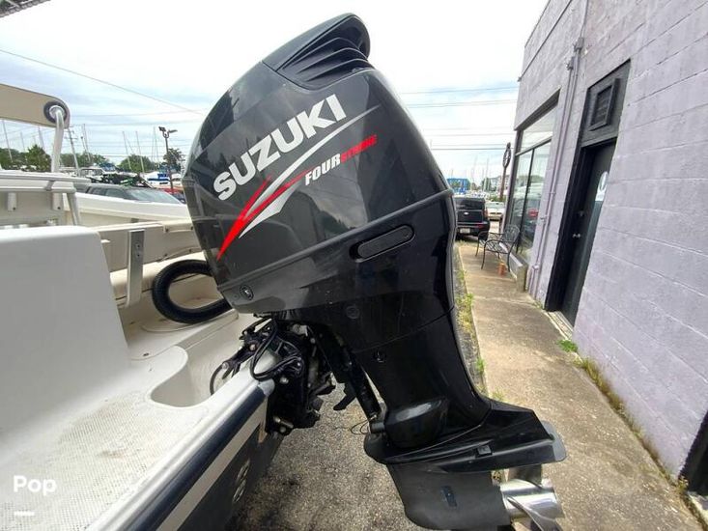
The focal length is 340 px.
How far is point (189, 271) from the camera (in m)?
1.406
